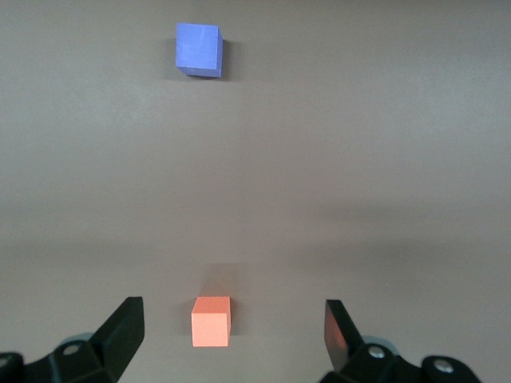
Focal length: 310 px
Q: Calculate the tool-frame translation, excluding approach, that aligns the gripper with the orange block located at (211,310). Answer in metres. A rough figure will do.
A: Go 0.06 metres left and 0.19 metres down.
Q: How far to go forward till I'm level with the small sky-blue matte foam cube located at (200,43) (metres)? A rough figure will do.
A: 0.31 metres along the approach axis.
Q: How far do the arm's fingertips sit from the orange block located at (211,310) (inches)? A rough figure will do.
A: The gap is 16 inches.
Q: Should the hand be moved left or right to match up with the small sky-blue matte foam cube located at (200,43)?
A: Going by the photo, left.
